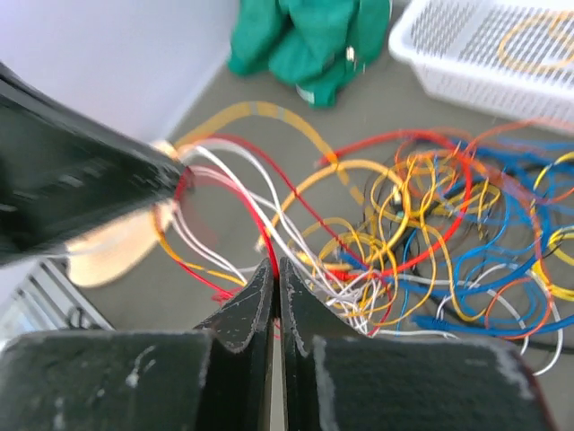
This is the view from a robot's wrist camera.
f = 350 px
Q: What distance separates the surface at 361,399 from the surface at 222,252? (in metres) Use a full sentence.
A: A string stretched from the surface at 361,399 to the surface at 222,252 would measure 0.495 m.
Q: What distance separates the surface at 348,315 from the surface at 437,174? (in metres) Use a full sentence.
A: A string stretched from the surface at 348,315 to the surface at 437,174 would measure 0.207 m.
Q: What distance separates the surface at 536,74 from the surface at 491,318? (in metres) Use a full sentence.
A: A string stretched from the surface at 536,74 to the surface at 491,318 would measure 0.321 m.
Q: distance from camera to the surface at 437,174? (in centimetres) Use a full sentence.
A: Measured from the camera, the surface at 437,174 is 43.8 cm away.
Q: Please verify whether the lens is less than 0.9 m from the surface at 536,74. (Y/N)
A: Y
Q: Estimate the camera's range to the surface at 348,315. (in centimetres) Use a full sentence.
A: Along the camera's viewing axis, the surface at 348,315 is 39.7 cm out.
